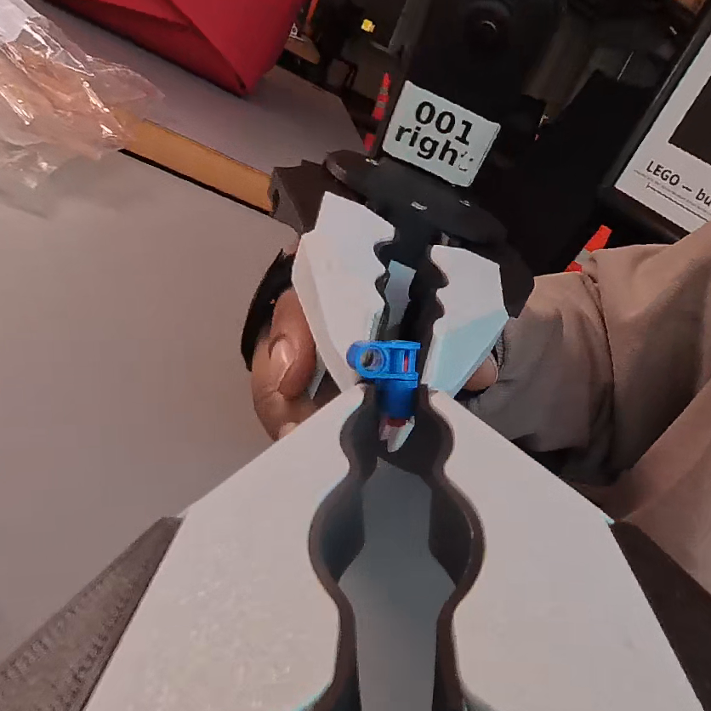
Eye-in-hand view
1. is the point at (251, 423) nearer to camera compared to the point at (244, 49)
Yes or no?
Yes.
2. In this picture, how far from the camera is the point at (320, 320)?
The depth is 17.8 cm.
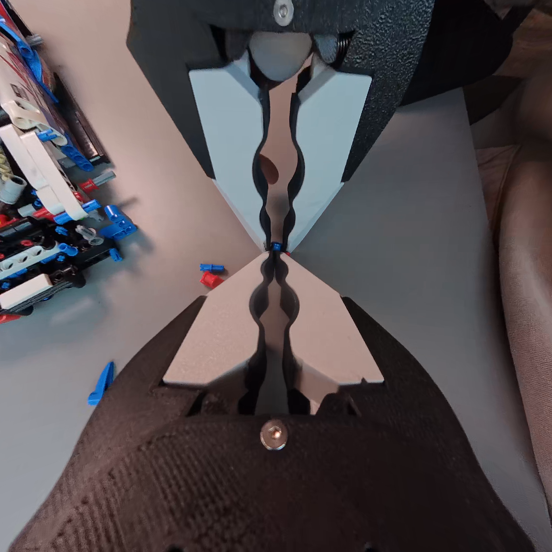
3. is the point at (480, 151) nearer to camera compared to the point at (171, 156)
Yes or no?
No.
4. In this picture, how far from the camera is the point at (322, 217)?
The depth is 17.6 cm.
